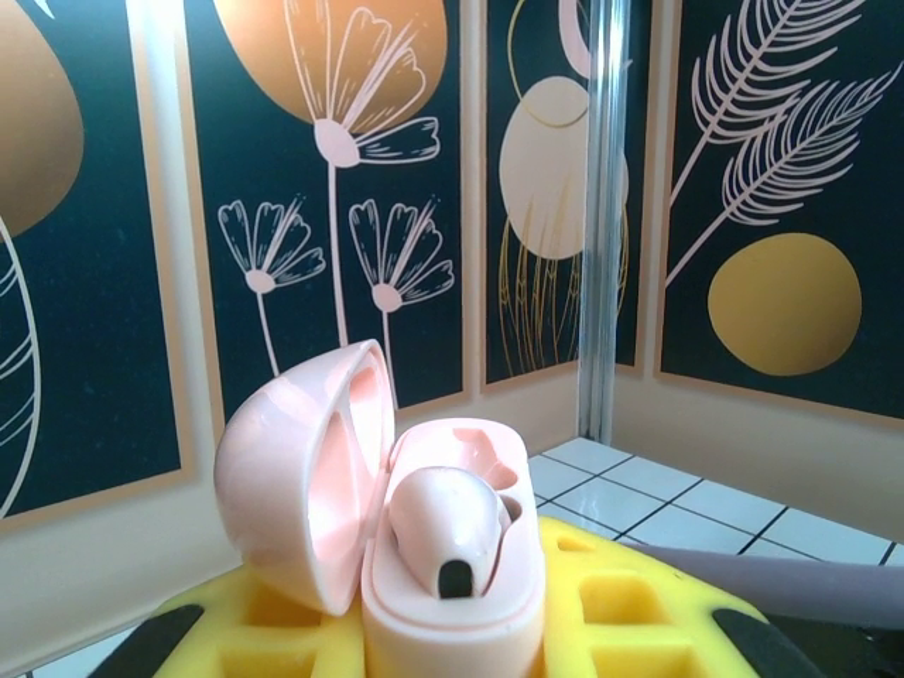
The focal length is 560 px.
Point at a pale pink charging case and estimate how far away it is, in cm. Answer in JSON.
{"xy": [308, 472], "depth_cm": 5.8}
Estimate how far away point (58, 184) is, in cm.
41.9
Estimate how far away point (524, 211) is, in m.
0.763
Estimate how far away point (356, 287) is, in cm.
60.5
